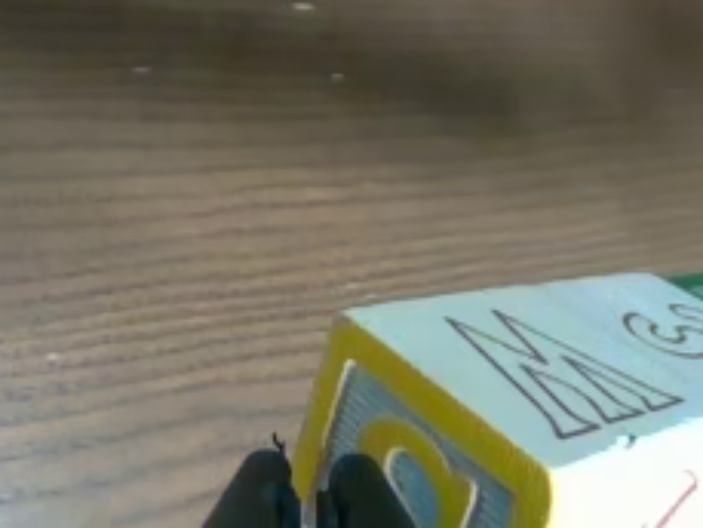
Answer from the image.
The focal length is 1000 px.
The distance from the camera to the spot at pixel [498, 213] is 265 millimeters.
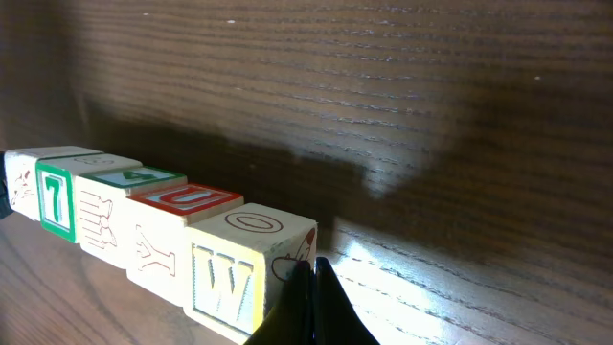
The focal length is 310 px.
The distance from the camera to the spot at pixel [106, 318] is 195 millimeters.
